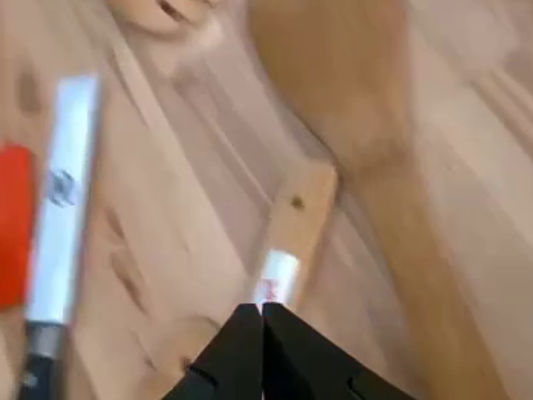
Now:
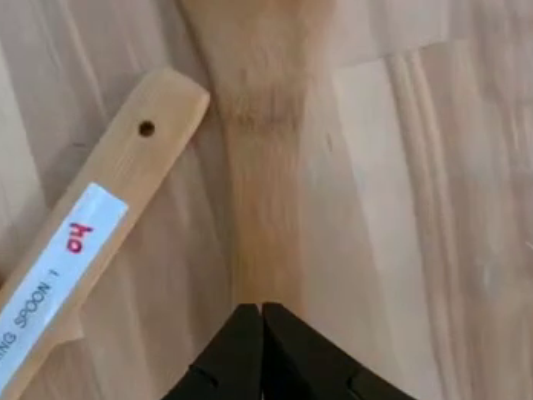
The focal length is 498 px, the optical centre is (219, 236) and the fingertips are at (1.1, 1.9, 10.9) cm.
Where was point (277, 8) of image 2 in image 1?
[364, 89]
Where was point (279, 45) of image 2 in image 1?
[371, 113]
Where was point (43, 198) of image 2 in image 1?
[246, 272]
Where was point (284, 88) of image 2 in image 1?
[383, 139]
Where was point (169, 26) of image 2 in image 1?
[298, 133]
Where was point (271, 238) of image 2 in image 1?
[414, 253]
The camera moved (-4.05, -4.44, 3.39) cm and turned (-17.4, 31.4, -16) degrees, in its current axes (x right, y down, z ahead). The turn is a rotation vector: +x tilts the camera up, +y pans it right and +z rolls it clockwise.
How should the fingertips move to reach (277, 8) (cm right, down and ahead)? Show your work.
In image 1: (364, 89)
Lens distortion: small
Without the rotation = (364, 89) rotated by (17.4, -31.4, 16) degrees = (149, -78)
Disparity in x = 149 − 277 = -128 px
Pixels from centre = 149 − 219 = -70 px
Depth = (focal length × move right − pixels from centre × move ahead) ÷ disparity = (498 × (-4.05) − (-70) × 3.39) ÷ (-128) = (-2016.9 − (-237.3)) ÷ (-128) = -1779.6 ÷ (-128) = 13.9 cm
Right of the camera = (x − centre x) × depth ÷ focal length = (277 − 219) × 13.9 ÷ 498 = 1.6 cm
Down from the camera = (y − centre y) × depth ÷ focal length = (8 − 236) × 13.9 ÷ 498 = -6.4 cm
Offset = (right, down, depth) − fingertips = (1.6, -6.4, 13.9) − (1.1, 1.9, 10.9) = (0.5, -8.3, 3.0) cm
Would the fingertips close on that exact spot? no
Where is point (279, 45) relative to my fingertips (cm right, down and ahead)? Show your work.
In image 1: (371, 113)
Lens distortion: small
Without the rotation = (371, 113) rotated by (17.4, -31.4, 16) degrees = (148, -47)
Disparity in x = 148 − 279 = -131 px
Pixels from centre = 148 − 219 = -71 px
Depth = (focal length × move right − pixels from centre × move ahead) ÷ disparity = (498 × (-4.05) − (-71) × 3.39) ÷ (-131) = (-2016.9 − (-240.69)) ÷ (-131) = -1776.21 ÷ (-131) = 13.6 cm
Right of the camera = (x − centre x) × depth ÷ focal length = (279 − 219) × 13.6 ÷ 498 = 1.6 cm
Down from the camera = (y − centre y) × depth ÷ focal length = (45 − 236) × 13.6 ÷ 498 = -5.2 cm
Offset = (right, down, depth) − fingertips = (1.6, -5.2, 13.6) − (1.1, 1.9, 10.9) = (0.5, -7.1, 2.7) cm
Would the fingertips close on that exact spot? no
